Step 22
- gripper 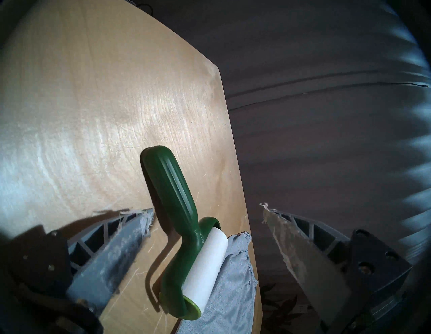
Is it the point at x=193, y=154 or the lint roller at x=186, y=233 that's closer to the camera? The lint roller at x=186, y=233.
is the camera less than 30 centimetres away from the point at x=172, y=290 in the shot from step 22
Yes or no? Yes.
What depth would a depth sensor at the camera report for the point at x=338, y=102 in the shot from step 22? 90.0 centimetres.
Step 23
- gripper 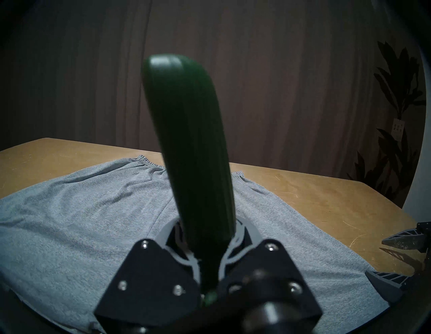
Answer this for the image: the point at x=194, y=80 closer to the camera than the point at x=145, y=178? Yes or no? Yes.
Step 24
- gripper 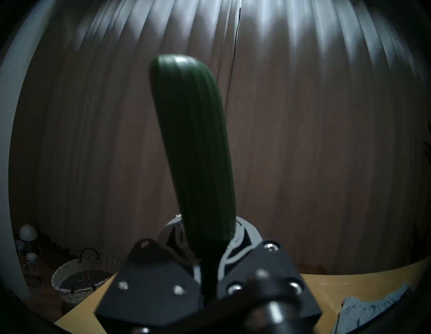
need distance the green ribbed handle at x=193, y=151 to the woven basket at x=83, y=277 127.3 centimetres.
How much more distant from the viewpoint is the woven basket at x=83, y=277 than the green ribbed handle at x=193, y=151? 73.6 centimetres.
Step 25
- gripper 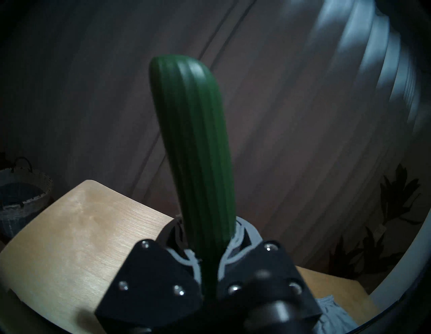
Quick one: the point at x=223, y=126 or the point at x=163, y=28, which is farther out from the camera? The point at x=163, y=28.
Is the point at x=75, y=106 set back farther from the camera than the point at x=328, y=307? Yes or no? Yes.
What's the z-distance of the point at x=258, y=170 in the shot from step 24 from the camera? 104.0 centimetres.
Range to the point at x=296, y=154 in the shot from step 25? 105.5 centimetres.
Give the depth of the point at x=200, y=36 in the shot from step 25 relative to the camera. 78.9 centimetres.
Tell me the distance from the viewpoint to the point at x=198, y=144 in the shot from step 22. 26.9 centimetres.
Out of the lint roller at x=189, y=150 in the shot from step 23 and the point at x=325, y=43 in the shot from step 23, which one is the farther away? The point at x=325, y=43 in the shot from step 23.
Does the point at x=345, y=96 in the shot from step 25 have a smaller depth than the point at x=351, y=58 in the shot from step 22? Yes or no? No.
